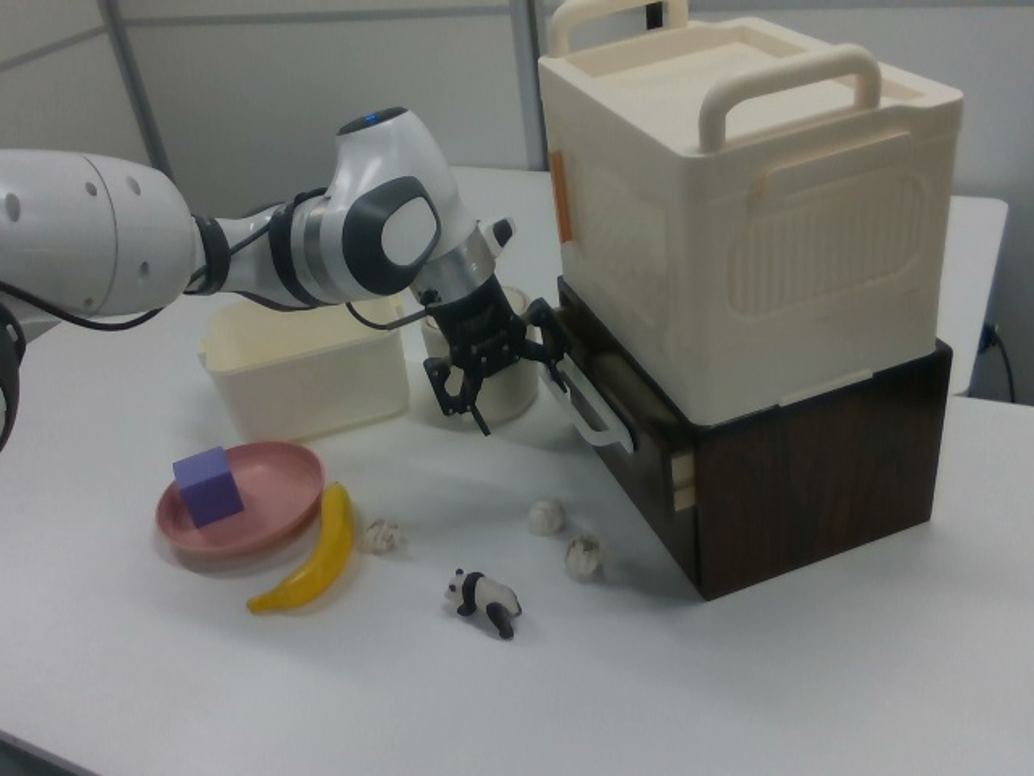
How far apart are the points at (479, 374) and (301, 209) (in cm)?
25.3
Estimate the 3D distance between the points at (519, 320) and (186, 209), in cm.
39.4
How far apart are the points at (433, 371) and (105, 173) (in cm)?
41.9
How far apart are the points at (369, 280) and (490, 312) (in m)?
0.163
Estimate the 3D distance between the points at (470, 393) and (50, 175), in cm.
49.2
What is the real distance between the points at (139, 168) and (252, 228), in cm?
21.0
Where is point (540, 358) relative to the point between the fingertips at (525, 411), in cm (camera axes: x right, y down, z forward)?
1.5, -5.6, -3.7
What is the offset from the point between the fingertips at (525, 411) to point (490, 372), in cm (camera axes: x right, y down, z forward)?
-3.7, -4.1, -4.3
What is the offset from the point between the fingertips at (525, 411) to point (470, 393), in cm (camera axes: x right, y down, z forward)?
-5.7, -1.9, -4.0
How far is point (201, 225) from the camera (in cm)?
81.3
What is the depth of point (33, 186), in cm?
58.5
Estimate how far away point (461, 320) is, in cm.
94.6
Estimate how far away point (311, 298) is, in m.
0.867
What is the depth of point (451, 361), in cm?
99.5
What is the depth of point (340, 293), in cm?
84.3
